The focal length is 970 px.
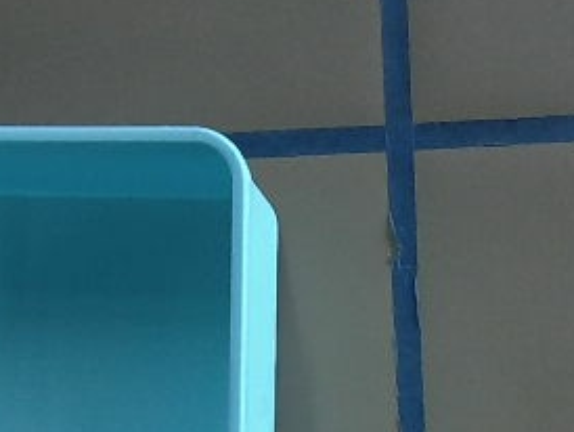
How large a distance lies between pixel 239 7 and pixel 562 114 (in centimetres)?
12.9

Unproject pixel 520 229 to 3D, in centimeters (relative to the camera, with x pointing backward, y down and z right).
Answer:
(-36.0, 0.5, 8.8)

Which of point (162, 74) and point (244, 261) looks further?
point (162, 74)

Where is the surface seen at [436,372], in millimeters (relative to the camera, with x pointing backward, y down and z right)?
(-361, 59, 56)

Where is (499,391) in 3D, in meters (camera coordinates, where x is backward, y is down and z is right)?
(-0.357, 0.066, 0.080)

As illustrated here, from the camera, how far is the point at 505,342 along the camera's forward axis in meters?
0.358

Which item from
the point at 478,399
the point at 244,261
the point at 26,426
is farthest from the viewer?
the point at 26,426

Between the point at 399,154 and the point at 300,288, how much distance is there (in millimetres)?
64

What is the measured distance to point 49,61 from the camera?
0.394 m

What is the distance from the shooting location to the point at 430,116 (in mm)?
369

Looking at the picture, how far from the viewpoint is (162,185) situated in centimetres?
35.4

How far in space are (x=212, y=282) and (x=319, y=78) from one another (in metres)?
0.087

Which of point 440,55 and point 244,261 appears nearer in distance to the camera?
point 244,261

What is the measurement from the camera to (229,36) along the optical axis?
0.384 meters

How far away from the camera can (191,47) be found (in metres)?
0.386

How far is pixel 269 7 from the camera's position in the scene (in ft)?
1.253

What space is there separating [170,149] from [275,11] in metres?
0.114

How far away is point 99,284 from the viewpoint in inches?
15.04

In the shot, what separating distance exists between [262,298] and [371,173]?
73 mm

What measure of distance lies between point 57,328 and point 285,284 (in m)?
0.089

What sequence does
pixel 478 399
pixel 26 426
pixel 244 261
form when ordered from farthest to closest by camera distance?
pixel 26 426, pixel 478 399, pixel 244 261

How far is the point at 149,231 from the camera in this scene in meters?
0.381

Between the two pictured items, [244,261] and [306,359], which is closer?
[244,261]
